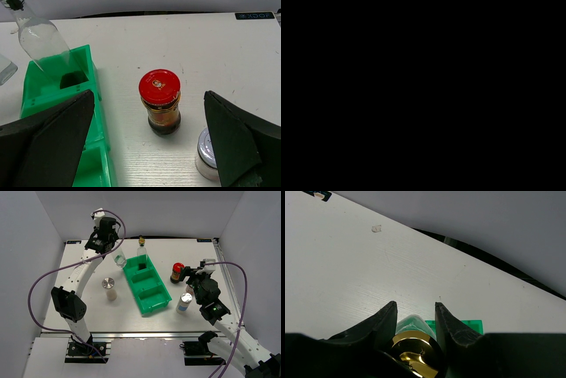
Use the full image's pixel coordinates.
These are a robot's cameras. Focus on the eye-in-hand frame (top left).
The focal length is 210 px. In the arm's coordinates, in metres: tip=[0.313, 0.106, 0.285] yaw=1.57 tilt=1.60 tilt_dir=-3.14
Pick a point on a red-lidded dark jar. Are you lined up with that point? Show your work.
Red-lidded dark jar: at (161, 101)
Going straight down, the gripper lands at: (171, 183)
Gap right in the picture ≈ -0.005 m
Gap up in the picture ≈ 0.082 m
Picture right, in the arm's axes = (cos(yaw), sin(yaw)) = (cos(1.57), sin(1.57)) = (0.001, 1.000)
Picture up, in the arm's axes = (-sin(yaw), cos(yaw)) = (-1.000, 0.001)
Move = gap right * picture right + gap up * picture up = -0.005 * (0.001, 1.000) + 0.082 * (-1.000, 0.001) = (-0.082, -0.005) m
New position = tip + move = (0.313, 0.106) + (-0.082, -0.005) = (0.231, 0.101) m
Length of the move = sqrt((-0.082)^2 + (-0.005)^2) = 0.082 m
Lined up (within 0.02 m)? 0.082 >= 0.02, so no
